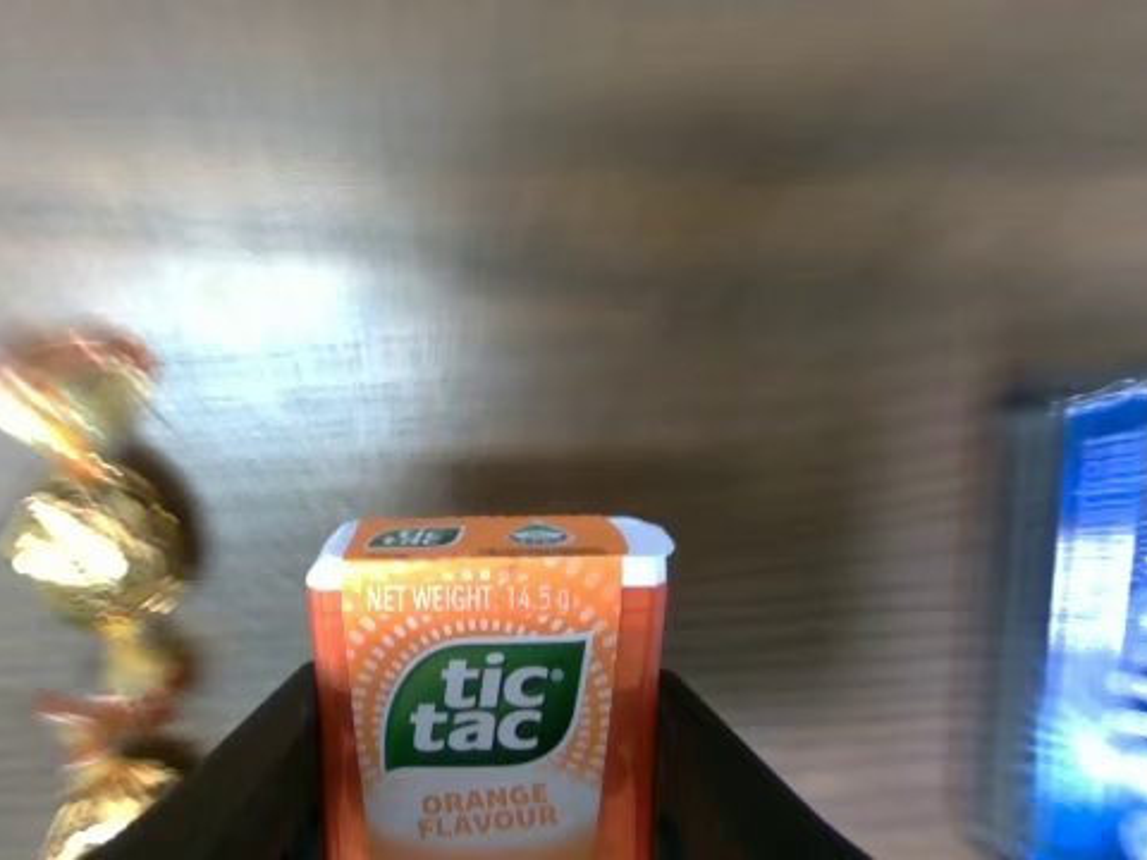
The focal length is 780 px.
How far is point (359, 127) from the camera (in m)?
0.113
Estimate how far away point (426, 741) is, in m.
0.078
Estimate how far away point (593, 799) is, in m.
0.080
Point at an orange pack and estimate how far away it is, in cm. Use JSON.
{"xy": [486, 617], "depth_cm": 7.5}
